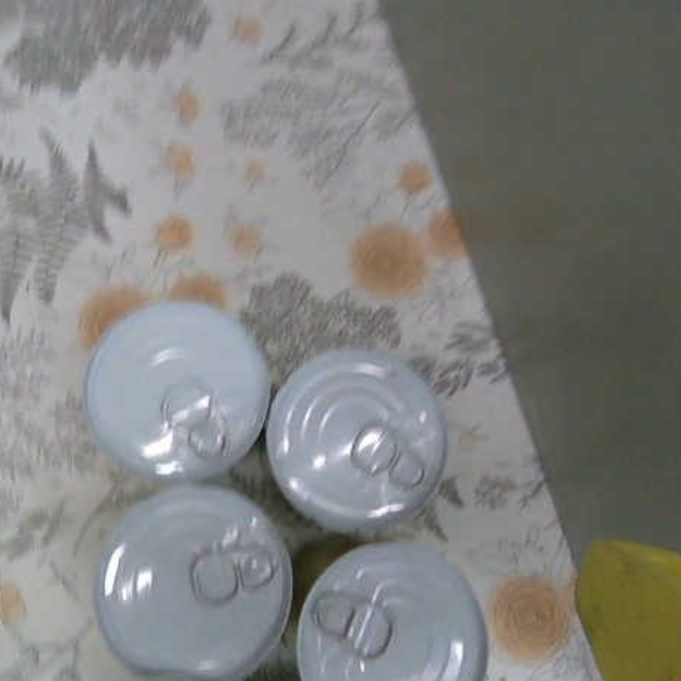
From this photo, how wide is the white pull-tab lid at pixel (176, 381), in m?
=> 0.073
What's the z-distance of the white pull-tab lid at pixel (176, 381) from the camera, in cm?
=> 23.7
